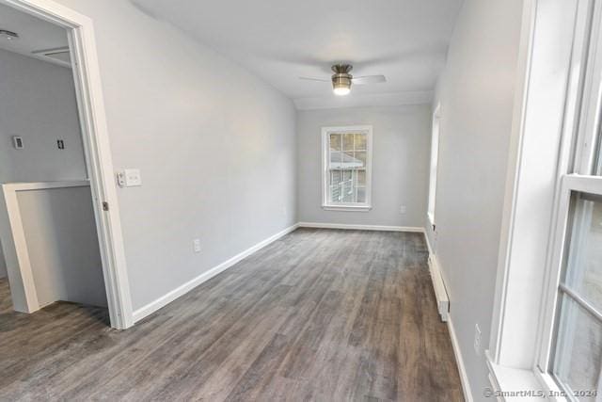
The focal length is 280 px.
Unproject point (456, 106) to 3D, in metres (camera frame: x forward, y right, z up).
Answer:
(2.14, 1.20, 0.72)

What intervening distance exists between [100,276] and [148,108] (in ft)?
5.21

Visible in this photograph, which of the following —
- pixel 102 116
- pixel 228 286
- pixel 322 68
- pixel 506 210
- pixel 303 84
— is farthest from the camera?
pixel 303 84

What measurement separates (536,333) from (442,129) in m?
2.43

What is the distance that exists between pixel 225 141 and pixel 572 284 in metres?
3.08

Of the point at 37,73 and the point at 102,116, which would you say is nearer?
the point at 102,116

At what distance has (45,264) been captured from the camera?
2463 millimetres

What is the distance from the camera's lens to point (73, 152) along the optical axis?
353 centimetres

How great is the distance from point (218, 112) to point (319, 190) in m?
2.84

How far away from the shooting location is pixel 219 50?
9.72 feet

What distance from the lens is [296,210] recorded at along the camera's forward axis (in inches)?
221

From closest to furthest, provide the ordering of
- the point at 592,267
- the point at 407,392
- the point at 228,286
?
the point at 592,267 < the point at 407,392 < the point at 228,286

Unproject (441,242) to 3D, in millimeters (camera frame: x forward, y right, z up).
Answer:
(2738, 1382, -407)

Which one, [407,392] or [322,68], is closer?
[407,392]

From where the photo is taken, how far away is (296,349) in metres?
1.87

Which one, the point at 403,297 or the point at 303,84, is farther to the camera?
the point at 303,84

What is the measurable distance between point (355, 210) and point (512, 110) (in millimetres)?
4446

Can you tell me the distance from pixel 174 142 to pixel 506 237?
8.23 ft

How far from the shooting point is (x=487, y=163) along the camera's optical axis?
1.28m

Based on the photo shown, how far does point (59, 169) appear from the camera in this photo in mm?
3383

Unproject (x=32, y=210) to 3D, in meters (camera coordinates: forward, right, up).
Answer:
(2.35, -2.27, -0.08)

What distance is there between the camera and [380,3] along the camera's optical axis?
207 cm

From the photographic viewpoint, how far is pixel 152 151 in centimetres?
230
